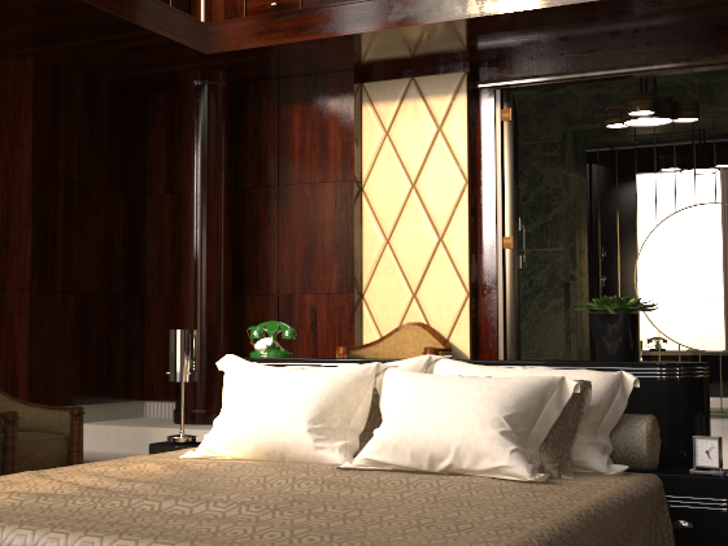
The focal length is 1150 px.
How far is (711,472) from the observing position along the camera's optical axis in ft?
10.4

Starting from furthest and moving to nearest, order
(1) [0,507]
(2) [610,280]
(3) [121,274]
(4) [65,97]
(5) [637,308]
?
(2) [610,280] > (3) [121,274] > (4) [65,97] > (5) [637,308] > (1) [0,507]

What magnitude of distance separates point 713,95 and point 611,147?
0.77 metres

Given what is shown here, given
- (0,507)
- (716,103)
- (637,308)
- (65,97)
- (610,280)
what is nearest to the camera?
(0,507)

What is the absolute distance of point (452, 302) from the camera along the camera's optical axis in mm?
6071

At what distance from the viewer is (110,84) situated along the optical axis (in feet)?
21.1

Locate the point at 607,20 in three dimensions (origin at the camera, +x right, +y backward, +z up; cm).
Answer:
(111, -542, 117)

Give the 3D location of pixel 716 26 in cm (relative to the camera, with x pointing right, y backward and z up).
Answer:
(165, -557, 116)

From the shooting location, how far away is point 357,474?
2.79 meters

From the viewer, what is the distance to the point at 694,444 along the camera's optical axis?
3.22 meters

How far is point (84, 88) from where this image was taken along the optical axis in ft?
20.4

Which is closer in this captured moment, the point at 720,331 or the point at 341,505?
the point at 341,505

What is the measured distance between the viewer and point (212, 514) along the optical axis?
222 cm

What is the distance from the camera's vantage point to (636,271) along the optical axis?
7.62 m

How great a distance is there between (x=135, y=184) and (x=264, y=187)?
80cm

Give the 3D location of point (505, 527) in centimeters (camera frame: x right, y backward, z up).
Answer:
(25, -212, -46)

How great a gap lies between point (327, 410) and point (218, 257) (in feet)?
10.4

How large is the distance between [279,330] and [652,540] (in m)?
1.61

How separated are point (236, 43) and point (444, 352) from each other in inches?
73.7

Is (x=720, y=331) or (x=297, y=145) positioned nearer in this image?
(x=297, y=145)

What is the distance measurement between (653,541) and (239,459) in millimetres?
1142

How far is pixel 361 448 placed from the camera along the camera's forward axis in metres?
3.20

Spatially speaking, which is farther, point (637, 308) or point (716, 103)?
point (716, 103)
